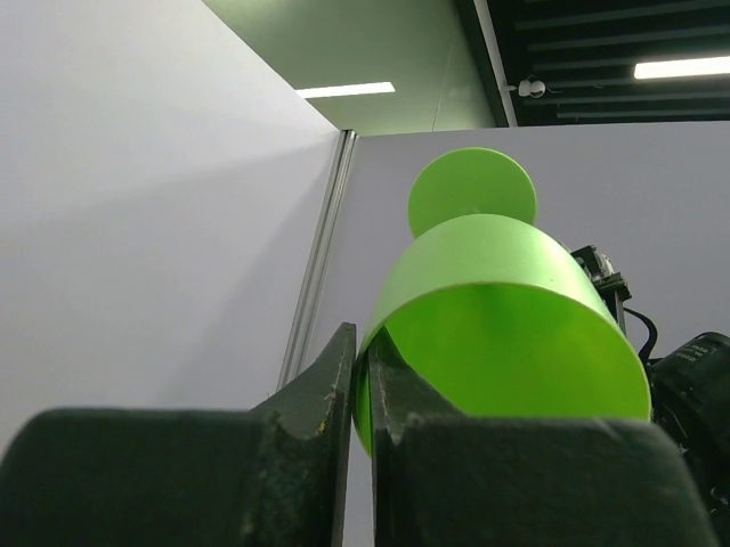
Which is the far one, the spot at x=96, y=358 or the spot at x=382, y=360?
spot at x=96, y=358
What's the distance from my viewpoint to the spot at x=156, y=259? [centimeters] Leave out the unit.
59.6
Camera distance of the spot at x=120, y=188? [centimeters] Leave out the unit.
53.9
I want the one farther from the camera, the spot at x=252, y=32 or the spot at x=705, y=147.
spot at x=252, y=32
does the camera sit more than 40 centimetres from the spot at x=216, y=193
Yes.
